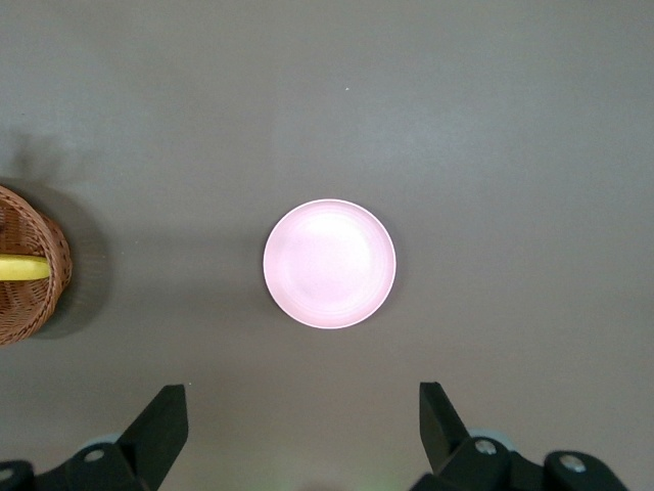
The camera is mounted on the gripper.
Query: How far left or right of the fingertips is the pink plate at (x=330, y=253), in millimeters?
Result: Best guess: 17 millimeters to the right.
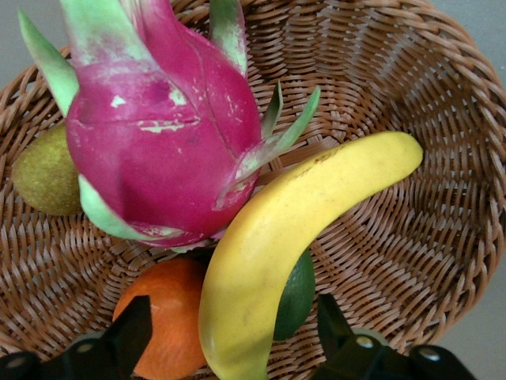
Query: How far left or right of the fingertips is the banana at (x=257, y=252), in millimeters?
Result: Best guess: 12 millimeters to the right.
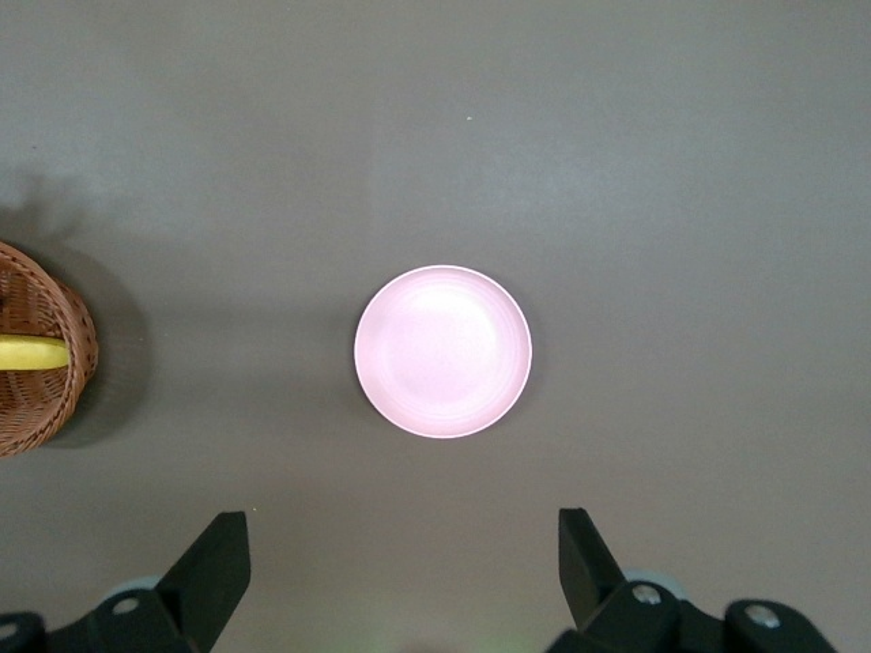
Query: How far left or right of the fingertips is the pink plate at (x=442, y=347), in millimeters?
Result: Best guess: 20 millimeters to the right.
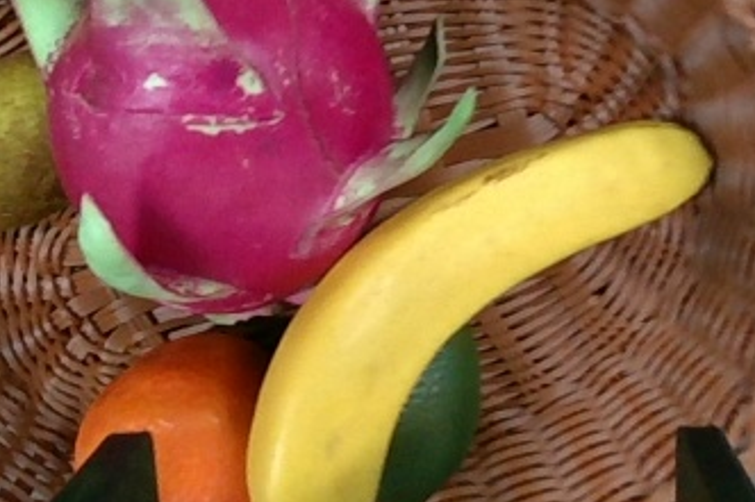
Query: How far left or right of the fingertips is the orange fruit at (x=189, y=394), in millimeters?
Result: Best guess: 76 millimeters to the left.
